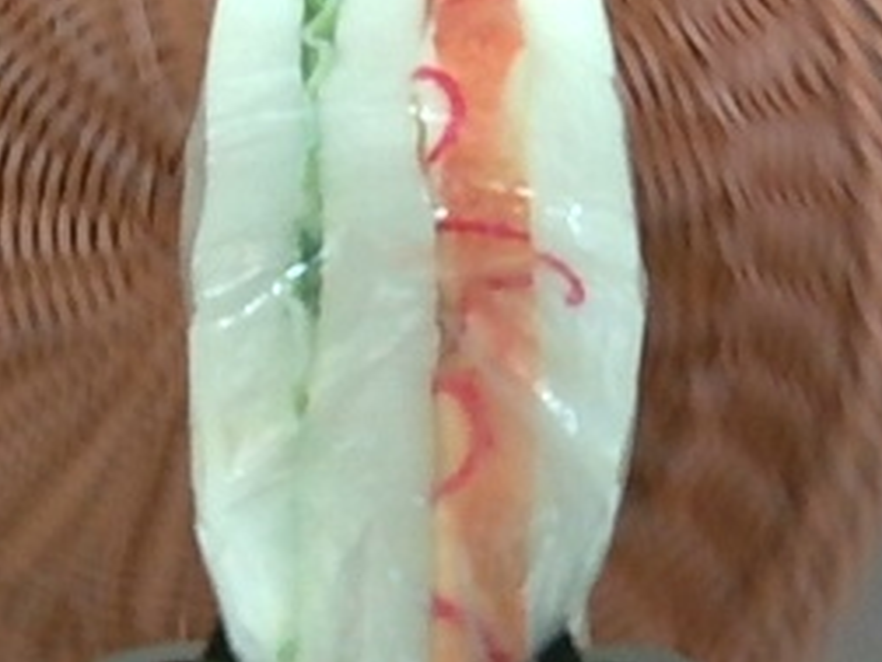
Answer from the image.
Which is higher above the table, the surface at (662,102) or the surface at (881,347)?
The surface at (881,347)
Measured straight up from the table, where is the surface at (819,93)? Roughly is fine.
49 mm
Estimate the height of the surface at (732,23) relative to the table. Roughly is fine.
29 mm
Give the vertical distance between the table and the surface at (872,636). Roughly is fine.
0 mm
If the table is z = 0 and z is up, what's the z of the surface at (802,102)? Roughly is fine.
43 mm
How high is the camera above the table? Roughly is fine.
318 mm
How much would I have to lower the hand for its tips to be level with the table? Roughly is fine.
163 mm
